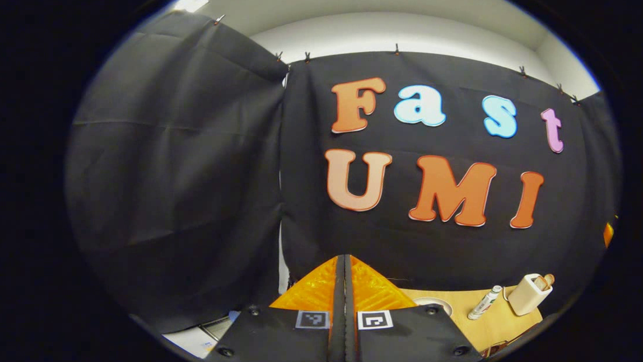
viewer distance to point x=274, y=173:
108 centimetres
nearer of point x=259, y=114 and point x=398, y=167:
point x=398, y=167
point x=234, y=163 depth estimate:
77 centimetres
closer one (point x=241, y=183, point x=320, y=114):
point x=241, y=183
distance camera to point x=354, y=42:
90 centimetres
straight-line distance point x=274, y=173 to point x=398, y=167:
69 centimetres
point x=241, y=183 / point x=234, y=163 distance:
12 centimetres
